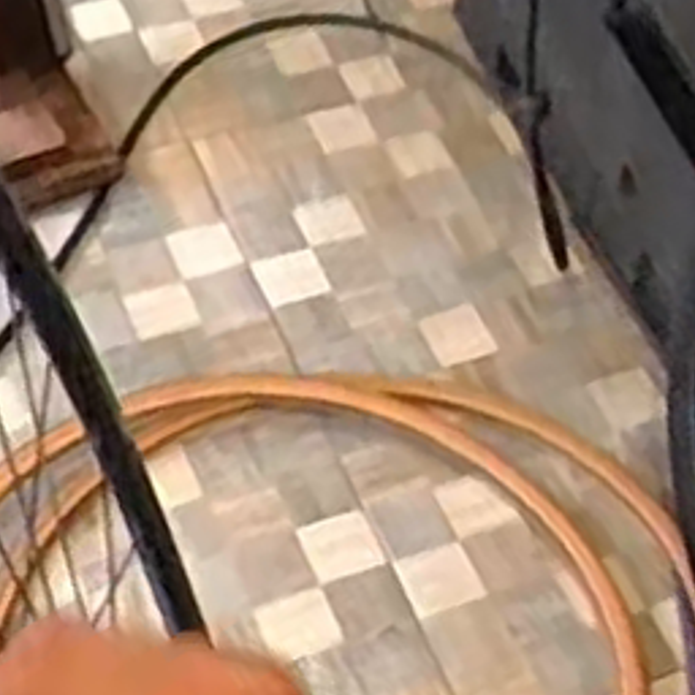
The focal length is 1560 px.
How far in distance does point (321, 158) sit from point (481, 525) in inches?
19.95

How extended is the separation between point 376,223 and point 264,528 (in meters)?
0.46

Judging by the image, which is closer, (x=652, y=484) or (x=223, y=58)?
(x=652, y=484)

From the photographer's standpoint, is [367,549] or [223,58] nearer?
[367,549]

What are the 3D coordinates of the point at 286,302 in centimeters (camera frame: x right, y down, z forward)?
(-6.0, -4.3, 160.0)

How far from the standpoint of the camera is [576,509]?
56.17 inches

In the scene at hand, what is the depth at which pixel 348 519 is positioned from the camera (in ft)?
4.63

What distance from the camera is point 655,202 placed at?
145.1cm

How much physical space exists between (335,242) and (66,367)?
3.075 ft

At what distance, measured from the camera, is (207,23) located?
6.269 ft

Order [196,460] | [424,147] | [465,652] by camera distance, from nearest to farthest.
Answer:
[465,652], [196,460], [424,147]

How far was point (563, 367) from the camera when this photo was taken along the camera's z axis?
1.56 meters

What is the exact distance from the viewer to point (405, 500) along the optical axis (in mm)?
1472

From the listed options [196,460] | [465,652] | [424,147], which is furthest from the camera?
[424,147]

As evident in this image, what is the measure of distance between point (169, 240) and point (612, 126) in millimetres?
498

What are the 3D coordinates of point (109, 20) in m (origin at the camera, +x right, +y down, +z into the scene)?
(-0.268, -0.370, 1.890)

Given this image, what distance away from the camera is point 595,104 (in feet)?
4.96

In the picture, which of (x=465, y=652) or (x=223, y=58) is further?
(x=223, y=58)

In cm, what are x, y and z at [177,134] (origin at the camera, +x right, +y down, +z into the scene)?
(-18.3, -23.0, 178.3)

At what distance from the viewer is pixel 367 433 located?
4.842ft

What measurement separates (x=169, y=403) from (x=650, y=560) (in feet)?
1.54

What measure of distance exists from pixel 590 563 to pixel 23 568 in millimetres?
514

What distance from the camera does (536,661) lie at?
133.0 centimetres
